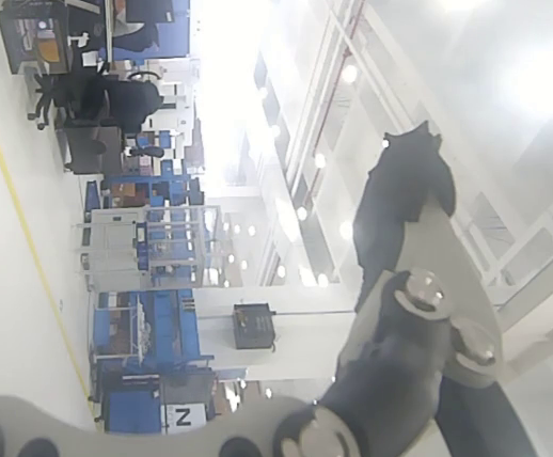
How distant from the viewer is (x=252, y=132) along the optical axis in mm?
7396

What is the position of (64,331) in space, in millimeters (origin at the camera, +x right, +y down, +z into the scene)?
(-2158, 1022, 4731)

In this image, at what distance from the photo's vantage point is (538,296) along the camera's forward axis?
5.42 metres

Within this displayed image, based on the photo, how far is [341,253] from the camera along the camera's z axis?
26.824ft

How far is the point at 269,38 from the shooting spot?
7.25 m

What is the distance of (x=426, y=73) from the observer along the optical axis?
641.6cm

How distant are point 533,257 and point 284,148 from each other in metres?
3.71

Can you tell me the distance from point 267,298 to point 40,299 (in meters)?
4.35

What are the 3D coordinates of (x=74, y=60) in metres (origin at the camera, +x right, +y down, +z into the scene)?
(-1.644, -1.362, 3.446)

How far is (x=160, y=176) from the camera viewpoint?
261.81 inches

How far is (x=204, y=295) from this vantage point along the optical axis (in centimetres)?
746.3

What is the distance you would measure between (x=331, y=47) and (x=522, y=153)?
9.707 ft

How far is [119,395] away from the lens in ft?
22.00

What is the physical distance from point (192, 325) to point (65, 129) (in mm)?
3602

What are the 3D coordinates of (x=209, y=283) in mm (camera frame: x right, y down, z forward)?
(-1114, 777, 7624)

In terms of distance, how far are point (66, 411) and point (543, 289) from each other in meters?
4.66

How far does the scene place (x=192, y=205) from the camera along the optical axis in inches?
272.24
